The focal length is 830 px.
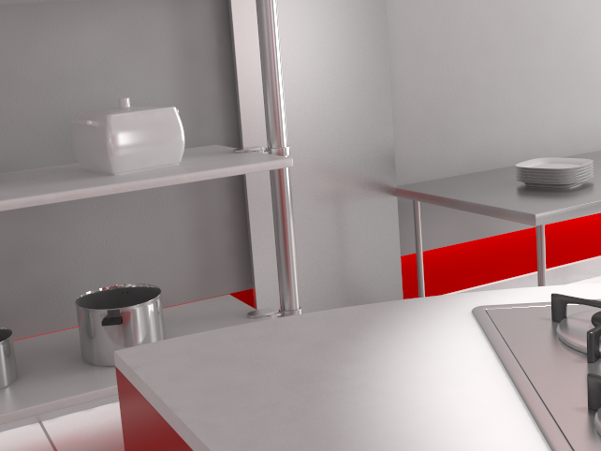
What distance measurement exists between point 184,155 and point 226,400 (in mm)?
1698

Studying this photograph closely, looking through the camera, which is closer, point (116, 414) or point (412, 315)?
point (412, 315)

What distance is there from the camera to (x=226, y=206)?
281 centimetres

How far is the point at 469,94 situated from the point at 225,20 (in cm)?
106

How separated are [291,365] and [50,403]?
1296mm

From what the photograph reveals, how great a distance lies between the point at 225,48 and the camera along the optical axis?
2717mm

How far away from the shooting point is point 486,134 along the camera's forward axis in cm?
330

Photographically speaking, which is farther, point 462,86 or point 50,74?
point 462,86

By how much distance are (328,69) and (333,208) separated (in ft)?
1.59

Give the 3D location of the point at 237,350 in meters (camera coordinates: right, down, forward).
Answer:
(-0.07, 0.14, 0.97)

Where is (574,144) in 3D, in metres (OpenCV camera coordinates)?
(1.15, -0.34, 3.54)

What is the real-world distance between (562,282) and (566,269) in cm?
6

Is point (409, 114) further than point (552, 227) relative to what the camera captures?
No

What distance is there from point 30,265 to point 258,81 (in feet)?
3.07

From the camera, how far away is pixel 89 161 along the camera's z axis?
224 centimetres

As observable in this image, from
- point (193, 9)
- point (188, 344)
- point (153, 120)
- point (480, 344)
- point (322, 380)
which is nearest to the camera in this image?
point (322, 380)

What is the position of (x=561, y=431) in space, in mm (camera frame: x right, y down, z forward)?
(218, 172, 720)

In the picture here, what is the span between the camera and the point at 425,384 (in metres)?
0.84

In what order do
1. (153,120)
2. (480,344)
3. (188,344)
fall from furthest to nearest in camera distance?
(153,120) → (188,344) → (480,344)

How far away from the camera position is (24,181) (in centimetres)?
217

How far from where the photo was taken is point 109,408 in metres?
2.98

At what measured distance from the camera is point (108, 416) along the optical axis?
9.54 ft

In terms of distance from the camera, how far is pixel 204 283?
2.81 meters
